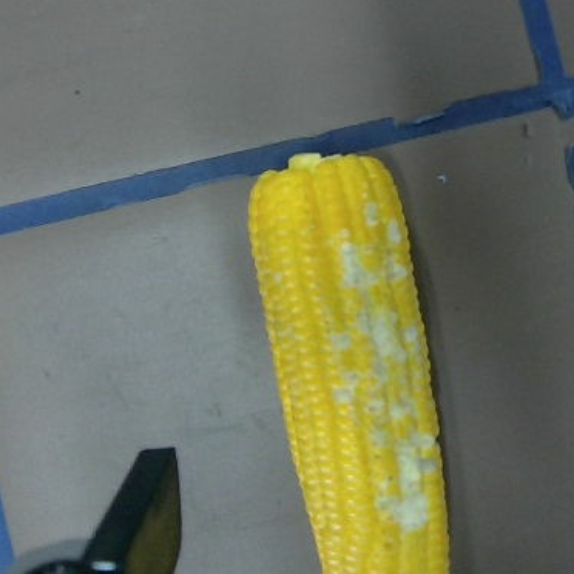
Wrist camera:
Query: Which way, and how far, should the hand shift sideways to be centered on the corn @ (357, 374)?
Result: Left: 0.6 centimetres
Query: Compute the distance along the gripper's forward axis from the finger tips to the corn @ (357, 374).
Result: 6.0 centimetres
